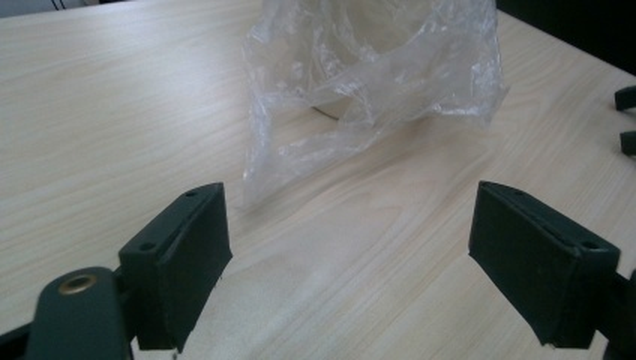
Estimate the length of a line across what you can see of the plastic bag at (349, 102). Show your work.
Physical size ~ 16.8 cm
Edge pixels: (251, 102), (500, 102)
Apparent size = 500 - 251 = 249 px
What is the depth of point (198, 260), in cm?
7.8
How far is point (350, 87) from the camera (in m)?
0.200
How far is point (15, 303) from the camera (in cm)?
15.8
